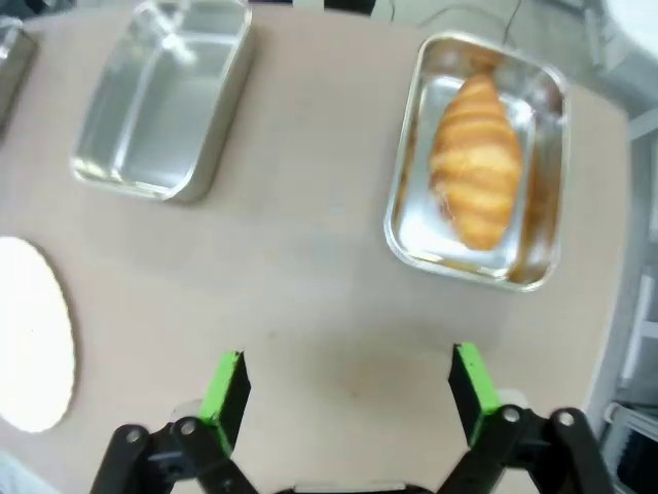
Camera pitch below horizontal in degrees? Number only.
85
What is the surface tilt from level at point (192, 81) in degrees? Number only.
1
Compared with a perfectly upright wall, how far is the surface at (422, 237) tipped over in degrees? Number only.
88
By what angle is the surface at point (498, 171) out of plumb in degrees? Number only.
71
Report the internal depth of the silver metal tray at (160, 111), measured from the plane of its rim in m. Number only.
0.05
